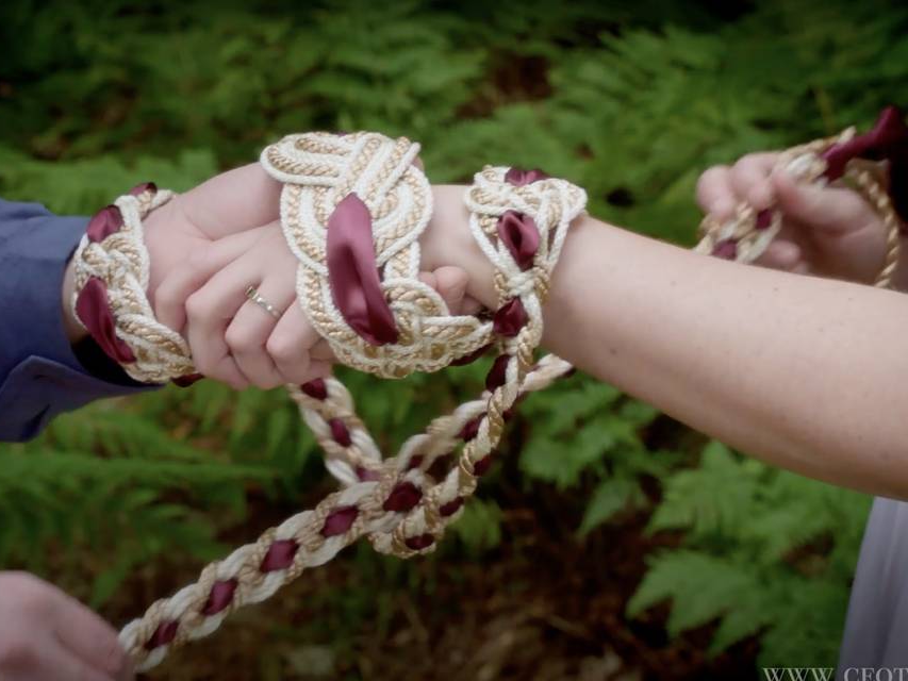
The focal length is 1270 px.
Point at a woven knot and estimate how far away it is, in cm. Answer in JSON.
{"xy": [386, 262], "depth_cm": 58.2}
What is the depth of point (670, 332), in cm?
56.7
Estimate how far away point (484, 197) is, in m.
0.595
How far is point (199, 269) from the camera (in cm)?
61.3
